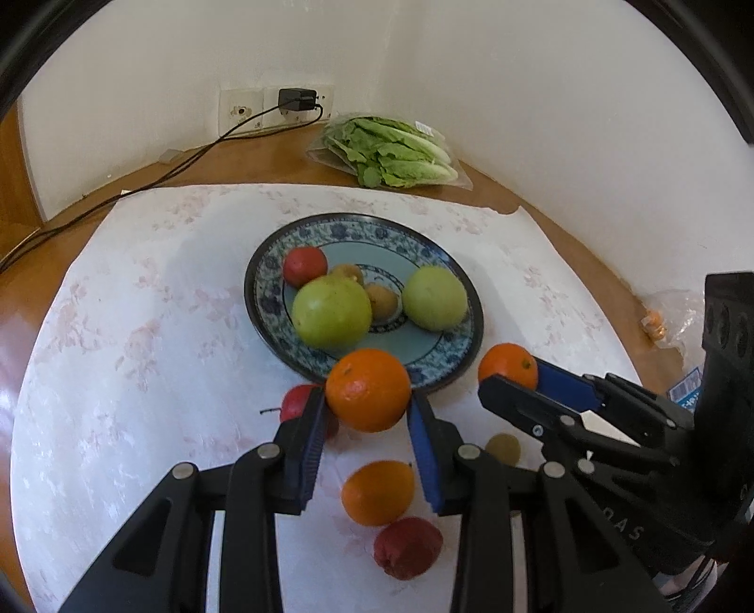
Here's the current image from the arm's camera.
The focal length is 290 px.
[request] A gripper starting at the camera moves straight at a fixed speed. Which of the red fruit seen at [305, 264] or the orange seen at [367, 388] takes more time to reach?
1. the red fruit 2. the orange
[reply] 1
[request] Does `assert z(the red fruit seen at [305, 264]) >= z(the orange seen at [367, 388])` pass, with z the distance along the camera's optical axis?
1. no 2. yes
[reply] 2
